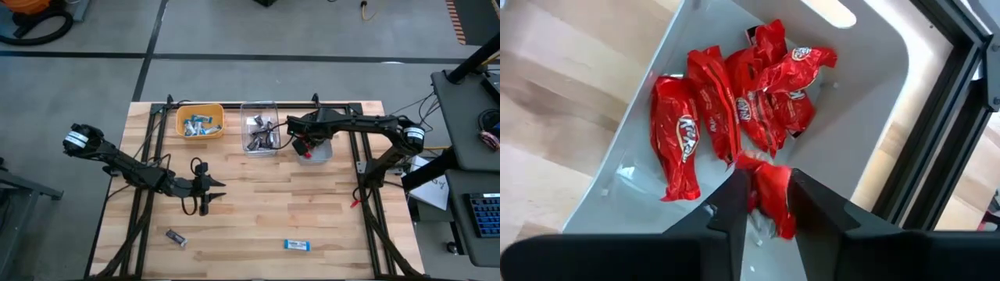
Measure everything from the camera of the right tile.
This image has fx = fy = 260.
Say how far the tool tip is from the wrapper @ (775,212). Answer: 0.016 meters, roughly.
